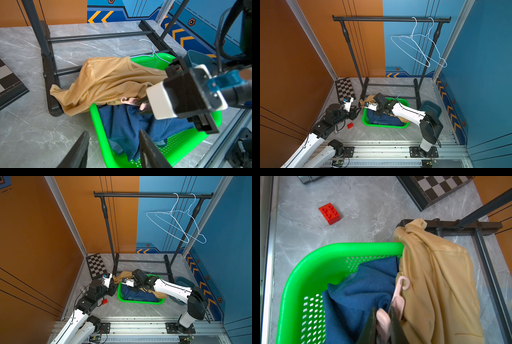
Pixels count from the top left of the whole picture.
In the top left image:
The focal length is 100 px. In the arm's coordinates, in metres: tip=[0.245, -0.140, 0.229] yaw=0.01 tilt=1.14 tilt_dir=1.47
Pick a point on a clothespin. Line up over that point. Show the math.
Clothespin: pixel (130, 100)
Going straight down, the gripper lands at: (99, 149)
Error right in the image ≈ 0.051 m
Error up in the image ≈ 0.076 m
Image right, in the arm's axes = (cos(yaw), sin(yaw)) = (cos(0.01), sin(0.01)) = (1.000, 0.010)
Image up, in the arm's axes = (-sin(yaw), cos(yaw)) = (-0.010, 1.000)
Move = error right · image right + error up · image up = 0.051 · (1.000, 0.010) + 0.076 · (-0.010, 1.000) = (0.050, 0.077) m
Target = tip + move = (0.245, -0.140) + (0.050, 0.077) = (0.295, -0.063) m
Length of the move = √(0.050² + 0.077²) = 0.092 m
Lined up before moving (within 0.02 m)? 0.092 ≥ 0.02, so no
